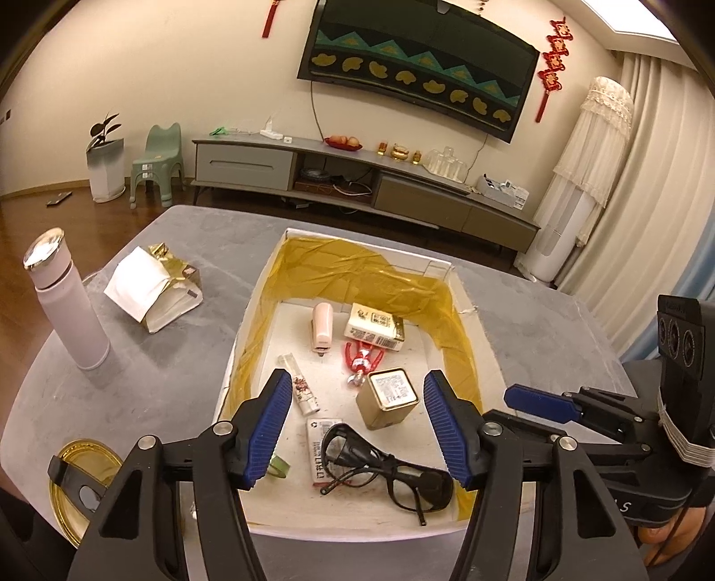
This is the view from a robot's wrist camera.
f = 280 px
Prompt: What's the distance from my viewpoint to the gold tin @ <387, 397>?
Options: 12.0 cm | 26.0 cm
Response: 26.0 cm

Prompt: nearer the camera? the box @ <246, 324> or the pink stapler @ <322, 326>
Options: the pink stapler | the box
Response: the box

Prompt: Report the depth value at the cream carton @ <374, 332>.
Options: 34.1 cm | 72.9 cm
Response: 34.1 cm

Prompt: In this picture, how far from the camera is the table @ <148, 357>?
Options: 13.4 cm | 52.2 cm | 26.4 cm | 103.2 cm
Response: 26.4 cm

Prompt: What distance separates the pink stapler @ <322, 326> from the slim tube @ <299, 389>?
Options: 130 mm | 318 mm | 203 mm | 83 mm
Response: 83 mm

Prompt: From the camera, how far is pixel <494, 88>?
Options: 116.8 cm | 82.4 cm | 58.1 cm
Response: 116.8 cm

